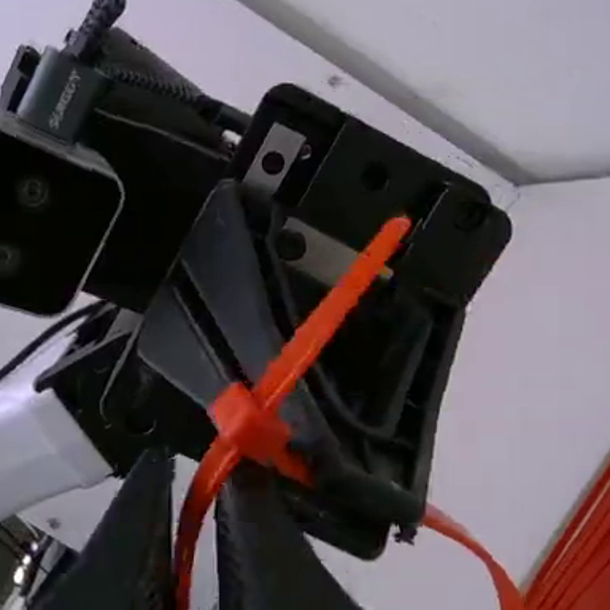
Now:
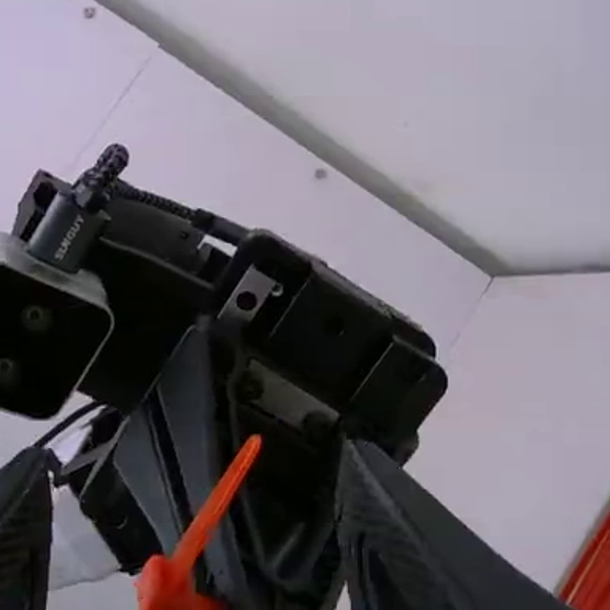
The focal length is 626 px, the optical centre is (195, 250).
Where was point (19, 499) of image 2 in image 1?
on the gripper
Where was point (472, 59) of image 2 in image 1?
out of view
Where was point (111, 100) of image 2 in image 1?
hidden
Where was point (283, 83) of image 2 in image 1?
out of view
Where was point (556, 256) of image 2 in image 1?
[585, 159]
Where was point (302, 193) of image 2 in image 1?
hidden
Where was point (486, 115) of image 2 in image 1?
[515, 0]
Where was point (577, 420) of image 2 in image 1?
[605, 326]
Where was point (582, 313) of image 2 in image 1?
out of view
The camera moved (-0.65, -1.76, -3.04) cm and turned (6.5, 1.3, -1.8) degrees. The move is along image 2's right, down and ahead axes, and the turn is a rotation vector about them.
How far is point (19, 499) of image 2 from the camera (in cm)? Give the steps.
In image 1: it moves with the camera, so can't triangulate
Depth by eye: about 7.7 cm
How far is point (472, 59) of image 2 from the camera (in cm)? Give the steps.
In image 1: out of view, so can't triangulate
Depth by eye: about 56.7 cm
